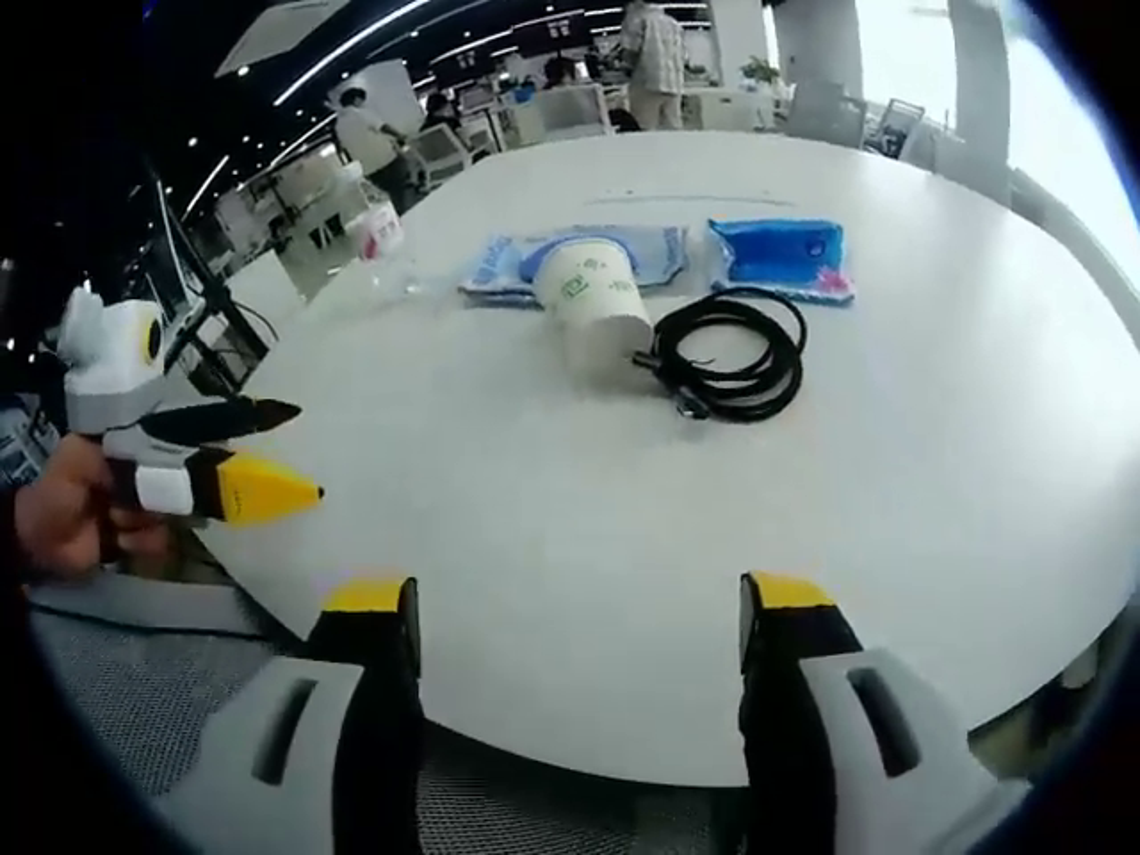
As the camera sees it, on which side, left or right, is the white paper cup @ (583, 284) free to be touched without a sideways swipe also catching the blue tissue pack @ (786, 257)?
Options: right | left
left
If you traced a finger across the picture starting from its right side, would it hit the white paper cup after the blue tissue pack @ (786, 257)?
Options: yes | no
yes
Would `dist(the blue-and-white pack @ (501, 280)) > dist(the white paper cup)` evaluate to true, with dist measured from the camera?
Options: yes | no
yes
